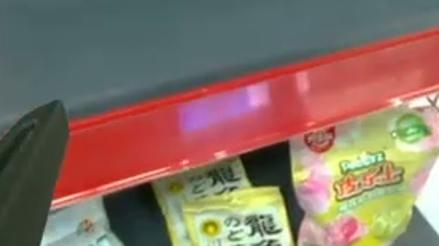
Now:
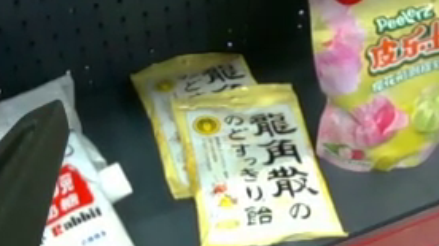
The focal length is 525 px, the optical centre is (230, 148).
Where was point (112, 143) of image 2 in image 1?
[135, 241]
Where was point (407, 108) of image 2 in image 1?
[368, 221]
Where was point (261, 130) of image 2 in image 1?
[254, 231]
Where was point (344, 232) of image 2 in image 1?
out of view
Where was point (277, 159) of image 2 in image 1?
out of view
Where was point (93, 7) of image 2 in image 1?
hidden
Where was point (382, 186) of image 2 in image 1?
out of view
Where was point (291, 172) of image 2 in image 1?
out of view
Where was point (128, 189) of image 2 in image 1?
out of view
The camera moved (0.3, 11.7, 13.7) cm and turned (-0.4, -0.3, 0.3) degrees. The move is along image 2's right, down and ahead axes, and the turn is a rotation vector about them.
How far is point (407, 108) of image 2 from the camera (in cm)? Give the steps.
In image 1: (368, 221)
Lens distortion: small
With the camera's turn undone = (368, 221) rotated by (0.4, 0.3, -0.3) degrees = (371, 217)
Parallax in y = 217 - 108 = 109 px
Pixels from centre = 217 - 148 = 69 px
Depth = (focal length * move down - pixels from centre * move ahead) / parallax = (525 * 11.7 - 69 * 13.7) / 109 = (6142.5 - 945.3) / 109 = 5197.2 / 109 = 47.7 cm
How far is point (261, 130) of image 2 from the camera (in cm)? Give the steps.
In image 1: (254, 231)
Lens distortion: small
With the camera's turn undone = (254, 231) rotated by (0.4, 0.3, -0.3) degrees = (257, 227)
Parallax in y = 227 - 130 = 97 px
Pixels from centre = 227 - 148 = 79 px
Depth = (focal length * move down - pixels from centre * move ahead) / parallax = (525 * 11.7 - 79 * 13.7) / 97 = (6142.5 - 1082.3) / 97 = 5060.2 / 97 = 52.2 cm
